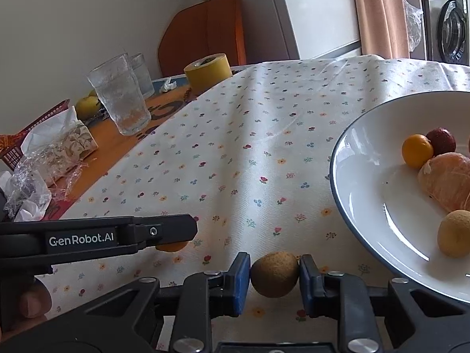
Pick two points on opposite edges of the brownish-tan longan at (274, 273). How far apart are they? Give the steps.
Real span ≈ 2.1 cm
Edges: (274, 298), (275, 252)
Span in pixels = √((275 − 274)² + (298 − 252)²) = 46 px
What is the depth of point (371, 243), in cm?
13.7
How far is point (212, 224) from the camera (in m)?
0.230
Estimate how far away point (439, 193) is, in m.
0.180
